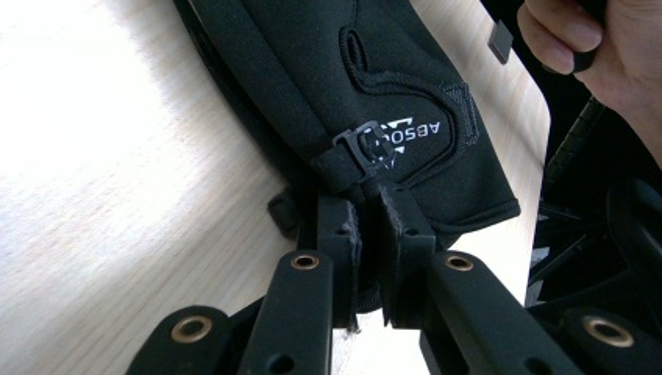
Question: Give the depth of the point at (x=313, y=155) relative to the camera. Give it in millimeters. No need to be exact. Tell me briefly.
Answer: The estimated depth of the point at (x=313, y=155) from the camera is 95 millimeters.

Question: Can you tell how far the point at (x=626, y=33) is from the camera, in millimeters? No need to be exact. Tell me briefly.
Answer: The distance between the lens and the point at (x=626, y=33) is 154 millimeters.

Question: depth from camera for the point at (x=131, y=249)
Give it in millimeters. No need to be exact. Tell me briefly.
Answer: The depth of the point at (x=131, y=249) is 89 millimeters.

